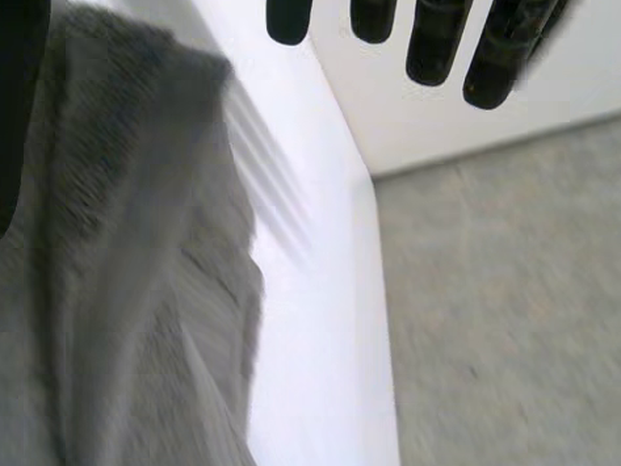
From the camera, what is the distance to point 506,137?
824mm

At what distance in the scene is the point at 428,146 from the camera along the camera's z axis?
833 mm

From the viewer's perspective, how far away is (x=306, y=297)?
0.45 meters

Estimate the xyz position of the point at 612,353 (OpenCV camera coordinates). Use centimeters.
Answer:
(33.6, 13.5, 60.4)

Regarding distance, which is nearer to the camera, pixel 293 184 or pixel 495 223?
pixel 293 184

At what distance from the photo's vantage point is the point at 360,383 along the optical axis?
538 mm

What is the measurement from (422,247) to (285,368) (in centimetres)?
45.8

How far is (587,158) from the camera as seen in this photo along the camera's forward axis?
0.77 meters

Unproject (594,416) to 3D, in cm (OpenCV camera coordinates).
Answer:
(30.0, 19.5, 57.3)

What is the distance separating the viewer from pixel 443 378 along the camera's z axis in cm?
65.6

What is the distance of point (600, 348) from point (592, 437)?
0.10 metres

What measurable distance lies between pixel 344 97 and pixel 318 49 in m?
0.09

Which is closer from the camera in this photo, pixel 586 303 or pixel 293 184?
pixel 293 184

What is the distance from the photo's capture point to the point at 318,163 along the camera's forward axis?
1.883 ft

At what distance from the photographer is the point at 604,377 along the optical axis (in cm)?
59.2

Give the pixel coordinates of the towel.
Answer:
(120, 347)

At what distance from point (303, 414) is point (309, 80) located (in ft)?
1.30

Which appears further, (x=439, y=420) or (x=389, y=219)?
(x=389, y=219)
